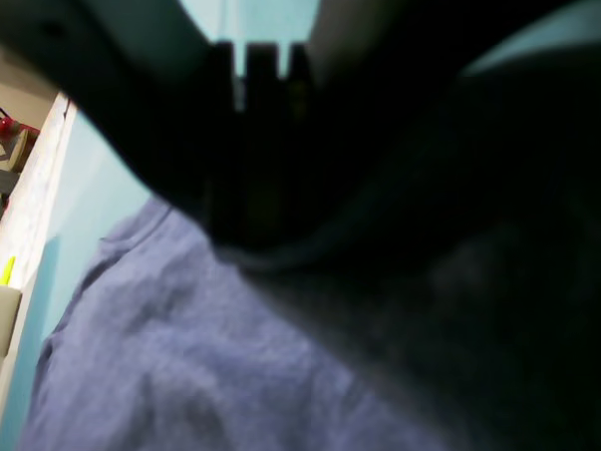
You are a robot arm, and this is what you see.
- Tell me which of the point at 139,262 and the T-shirt at 167,420 sits nearer to the lens.
= T-shirt at 167,420
- Let me check the distance from the T-shirt at 167,420 to the point at 30,214. Measure in centimetres. Digits only.
= 85.6
- Which of the two, the point at 222,422 or the point at 30,214, is further from the camera?
= point at 30,214
- So how far away from us is the point at 80,273 in this picture (centimetres)? Digits only.
= 47.2
- How far does the camera sit from the point at 250,363 (centimetres)? Digits only.
= 18.4
